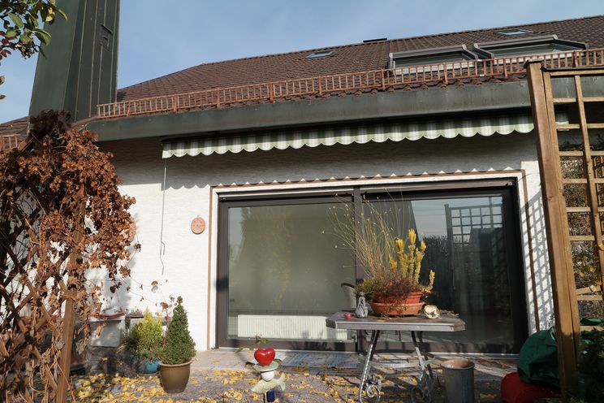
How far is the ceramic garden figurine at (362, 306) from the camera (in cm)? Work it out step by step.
Opposite edges: (363, 292), (358, 317)
Real span ≈ 24.8 cm
Span in pixels = √((363 - 358)² + (317 - 292)²) = 25 px
Focal length ≈ 400 px
Depth = focal length · real span / span in pixels = 400 · 24.8 / 25 = 396.8 cm
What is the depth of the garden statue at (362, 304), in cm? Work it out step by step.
Opposite edges: (363, 292), (358, 317)
Real span ≈ 24.8 cm
Span in pixels = √((363 - 358)² + (317 - 292)²) = 25 px
Depth = focal length · real span / span in pixels = 400 · 24.8 / 25 = 396.8 cm
